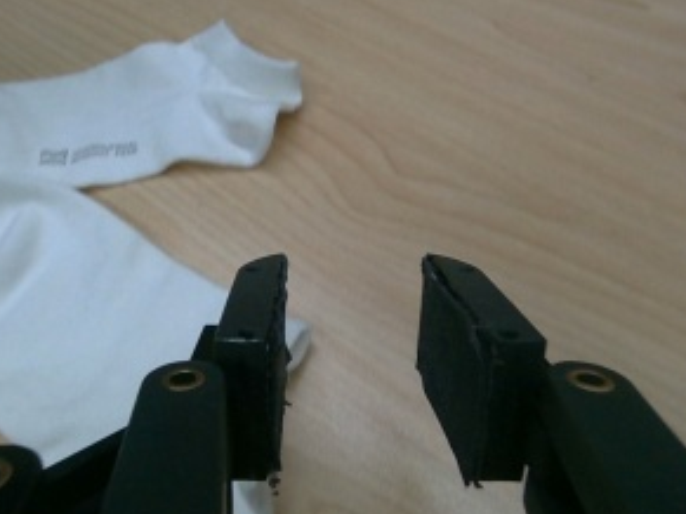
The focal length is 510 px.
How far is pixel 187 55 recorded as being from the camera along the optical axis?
248mm

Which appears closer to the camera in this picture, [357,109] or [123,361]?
[123,361]

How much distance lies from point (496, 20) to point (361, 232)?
0.146 metres

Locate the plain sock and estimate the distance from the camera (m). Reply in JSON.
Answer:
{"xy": [34, 300], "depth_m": 0.183}

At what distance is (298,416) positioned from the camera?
0.514 ft

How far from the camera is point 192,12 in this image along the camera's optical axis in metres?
0.279

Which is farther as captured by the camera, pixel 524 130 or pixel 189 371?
pixel 524 130

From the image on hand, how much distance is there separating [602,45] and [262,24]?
0.167m

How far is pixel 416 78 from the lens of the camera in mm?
241

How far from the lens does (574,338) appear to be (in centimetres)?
16.8

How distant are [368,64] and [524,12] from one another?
86 mm

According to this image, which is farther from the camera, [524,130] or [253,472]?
[524,130]

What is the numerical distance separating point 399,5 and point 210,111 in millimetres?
121

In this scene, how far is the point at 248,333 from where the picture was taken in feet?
0.245

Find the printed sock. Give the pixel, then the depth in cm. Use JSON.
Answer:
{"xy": [104, 111], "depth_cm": 23.3}

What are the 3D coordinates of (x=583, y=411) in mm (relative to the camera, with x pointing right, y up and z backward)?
(29, -19, -64)

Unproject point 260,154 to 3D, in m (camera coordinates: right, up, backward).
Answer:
(-0.035, 0.043, -0.212)

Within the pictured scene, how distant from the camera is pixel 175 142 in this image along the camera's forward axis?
0.217 metres

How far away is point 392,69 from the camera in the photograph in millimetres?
245
